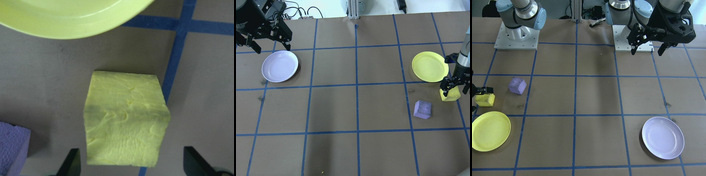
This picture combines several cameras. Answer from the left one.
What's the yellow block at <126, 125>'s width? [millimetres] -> 61 mm.
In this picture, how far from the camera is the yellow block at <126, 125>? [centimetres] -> 12 cm.
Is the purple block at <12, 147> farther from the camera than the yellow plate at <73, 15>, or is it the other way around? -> The purple block.
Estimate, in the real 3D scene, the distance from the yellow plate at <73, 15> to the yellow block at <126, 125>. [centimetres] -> 9 cm.
